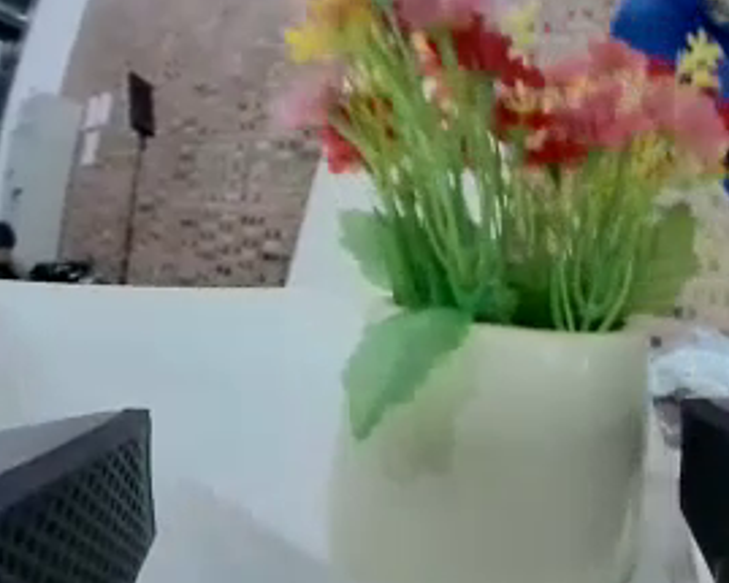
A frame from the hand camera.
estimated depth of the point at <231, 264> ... 2.263 m
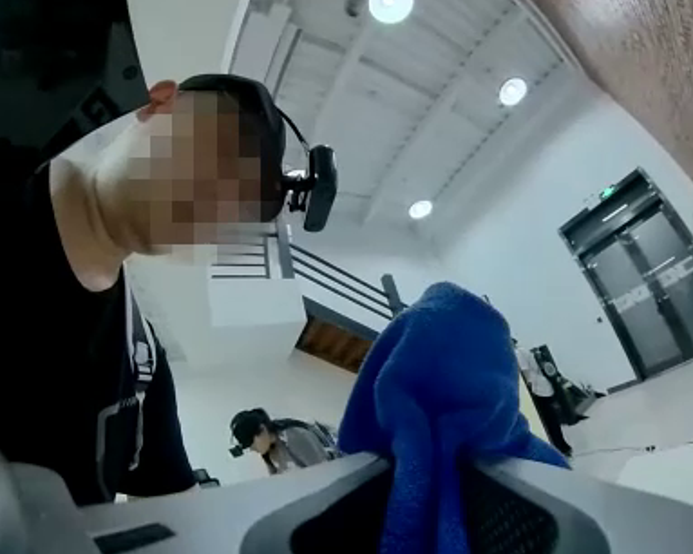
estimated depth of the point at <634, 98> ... 2.197 m
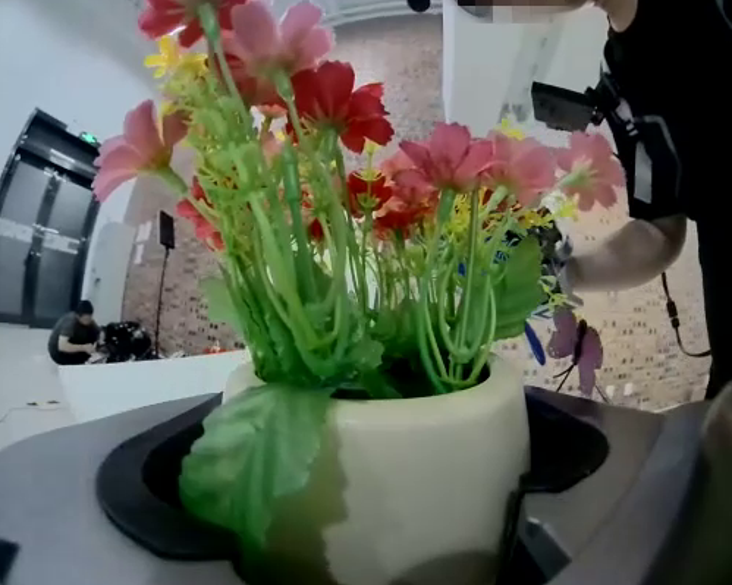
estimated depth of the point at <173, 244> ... 1.985 m
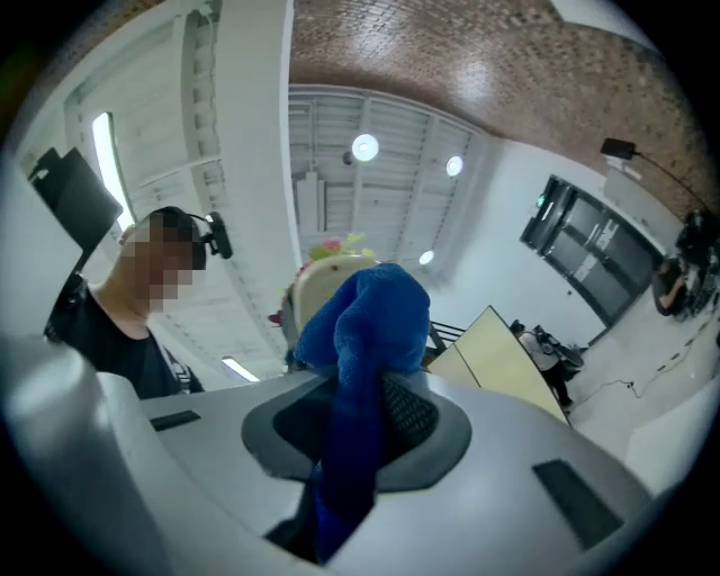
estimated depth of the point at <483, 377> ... 1.867 m
